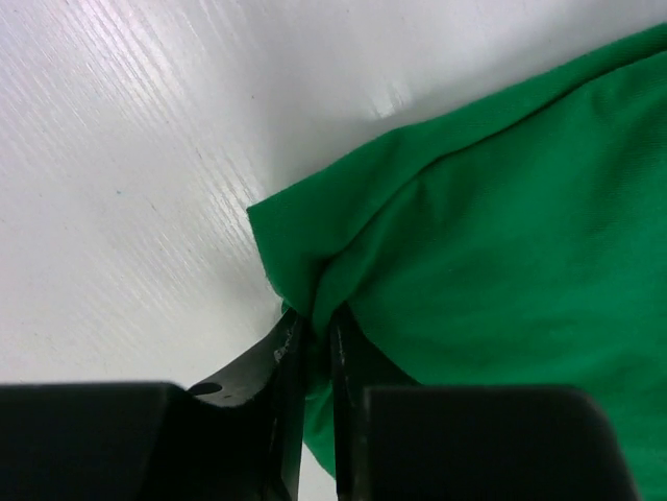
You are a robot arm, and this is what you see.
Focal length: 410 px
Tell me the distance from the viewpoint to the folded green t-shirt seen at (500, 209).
around 0.122 m

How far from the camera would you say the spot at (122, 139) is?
around 0.122 m

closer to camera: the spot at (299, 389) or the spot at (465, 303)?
the spot at (299, 389)

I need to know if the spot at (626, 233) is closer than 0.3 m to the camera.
yes

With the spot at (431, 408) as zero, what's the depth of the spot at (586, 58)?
around 0.076 m

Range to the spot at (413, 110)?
around 0.120 m

